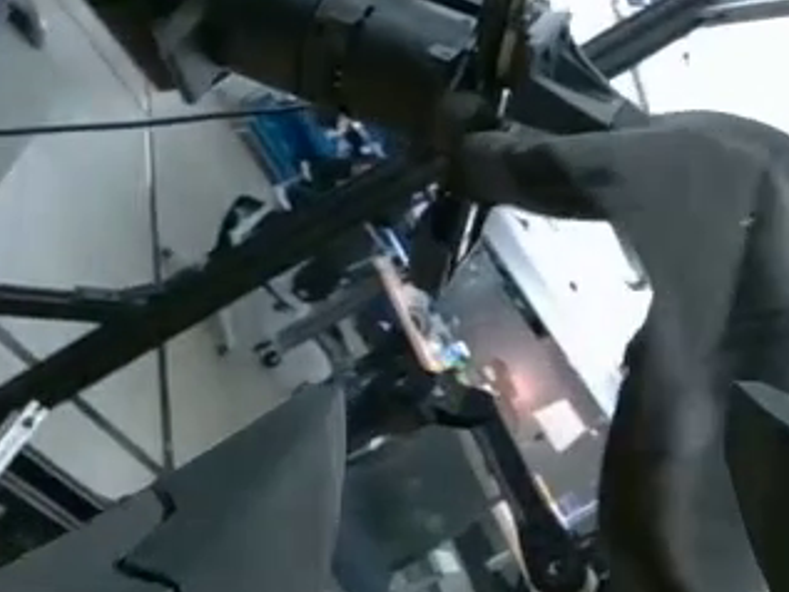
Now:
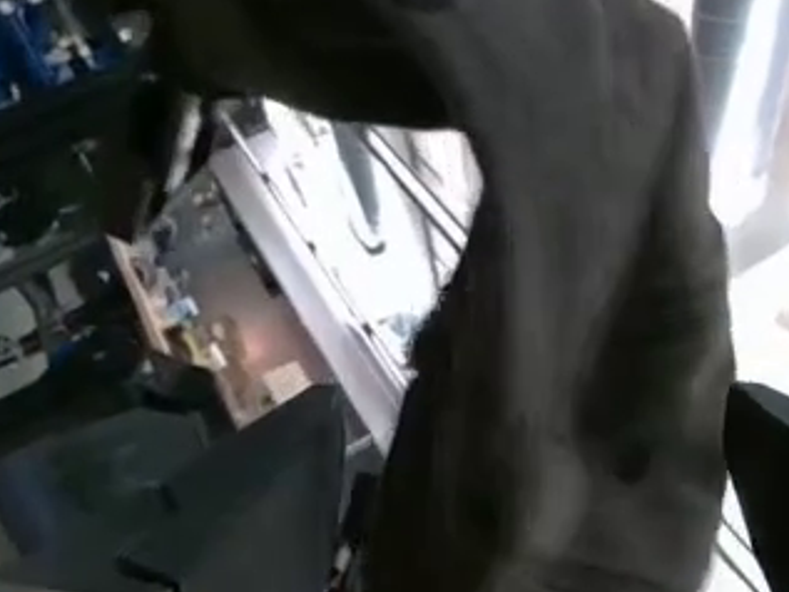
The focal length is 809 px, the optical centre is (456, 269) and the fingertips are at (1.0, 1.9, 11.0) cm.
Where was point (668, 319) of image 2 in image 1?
[775, 328]
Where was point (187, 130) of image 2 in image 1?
[469, 219]
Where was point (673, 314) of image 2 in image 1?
[778, 325]
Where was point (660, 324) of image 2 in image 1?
[770, 331]
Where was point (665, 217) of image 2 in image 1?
[763, 269]
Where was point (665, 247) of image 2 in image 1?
[766, 285]
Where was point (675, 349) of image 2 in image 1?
[784, 347]
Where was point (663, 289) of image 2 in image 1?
[770, 310]
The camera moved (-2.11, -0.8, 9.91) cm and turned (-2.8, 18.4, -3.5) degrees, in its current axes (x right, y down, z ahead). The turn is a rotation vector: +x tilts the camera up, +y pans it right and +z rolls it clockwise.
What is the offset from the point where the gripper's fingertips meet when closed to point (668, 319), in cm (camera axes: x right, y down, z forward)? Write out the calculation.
In image 1: (775, 328)
Lens distortion: small
Corrected for the turn = (775, 328) rotated by (2.8, -18.4, 3.5) degrees = (497, 296)
Disparity in x = 497 - 668 = -171 px
Pixels from centre = 497 - 456 = 41 px
Depth = (focal length × move right - pixels from centre × move ahead) / disparity = (809 × (-2.11) - 41 × 9.91) / (-171) = (-1706.99 - 406.31) / (-171) = -2113.3 / (-171) = 12.4 cm
Right of the camera = (x - centre x) × depth / focal length = (668 - 456) × 12.4 / 809 = 3.2 cm
Down from the camera = (y - centre y) × depth / focal length = (319 - 269) × 12.4 / 809 = 0.8 cm
From the fingertips = (right, down, depth) - fingertips = (3.2, 0.8, 12.4) - (1.0, 1.9, 11.0) = (2.2, -1.1, 1.4) cm
Would the fingertips close on that exact spot? no
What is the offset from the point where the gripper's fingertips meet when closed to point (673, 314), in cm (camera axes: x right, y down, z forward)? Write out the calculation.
In image 1: (778, 325)
Lens distortion: small
Corrected for the turn = (778, 325) rotated by (2.8, -18.4, 3.5) degrees = (500, 293)
Disparity in x = 500 - 673 = -173 px
Pixels from centre = 500 - 456 = 44 px
Depth = (focal length × move right - pixels from centre × move ahead) / disparity = (809 × (-2.11) - 44 × 9.91) / (-173) = (-1706.99 - 436.04) / (-173) = -2143.03 / (-173) = 12.4 cm
Right of the camera = (x - centre x) × depth / focal length = (673 - 456) × 12.4 / 809 = 3.3 cm
Down from the camera = (y - centre y) × depth / focal length = (314 - 269) × 12.4 / 809 = 0.7 cm
From the fingertips = (right, down, depth) - fingertips = (3.3, 0.7, 12.4) - (1.0, 1.9, 11.0) = (2.3, -1.2, 1.4) cm
Would the fingertips close on that exact spot? no
